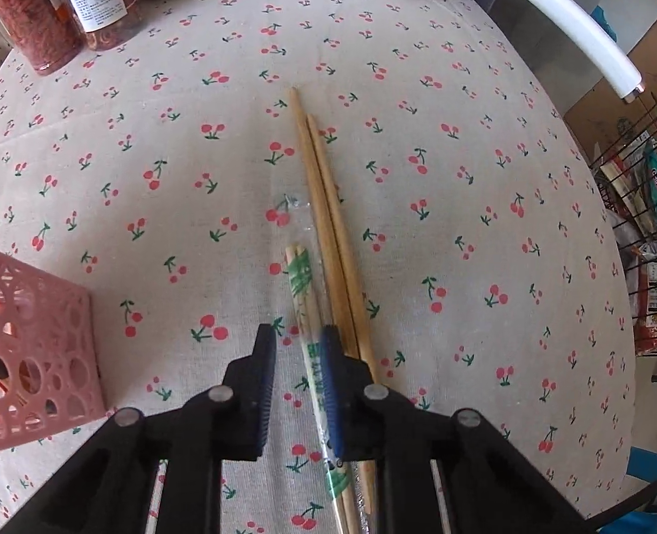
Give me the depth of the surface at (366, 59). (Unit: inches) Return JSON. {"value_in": 7.2}
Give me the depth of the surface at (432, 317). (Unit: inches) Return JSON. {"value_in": 5.7}
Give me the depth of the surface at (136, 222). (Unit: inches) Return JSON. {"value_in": 5.3}
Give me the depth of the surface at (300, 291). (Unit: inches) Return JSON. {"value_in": 5.4}
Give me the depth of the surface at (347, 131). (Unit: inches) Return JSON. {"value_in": 6.5}
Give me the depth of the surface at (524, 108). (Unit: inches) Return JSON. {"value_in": 7.9}
